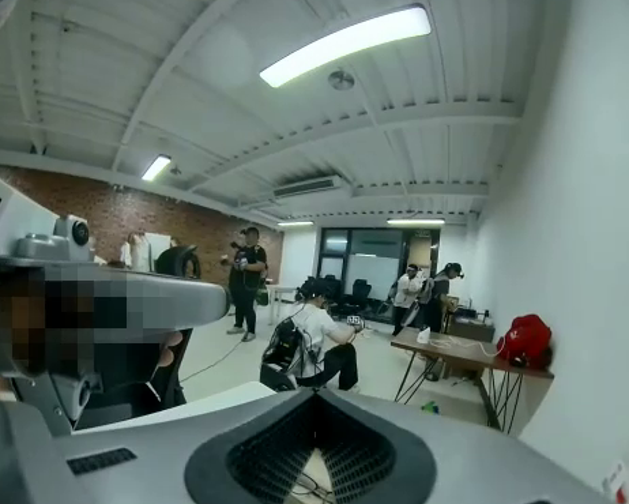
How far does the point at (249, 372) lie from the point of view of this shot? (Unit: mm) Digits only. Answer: 1997
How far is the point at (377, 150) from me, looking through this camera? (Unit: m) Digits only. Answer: 2.897
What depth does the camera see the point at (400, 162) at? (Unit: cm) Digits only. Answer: 309.0
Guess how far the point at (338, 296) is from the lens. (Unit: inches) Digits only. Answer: 205.2
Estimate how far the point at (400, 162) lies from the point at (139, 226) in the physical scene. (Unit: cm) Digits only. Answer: 510.9
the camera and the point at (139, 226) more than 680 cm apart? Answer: No
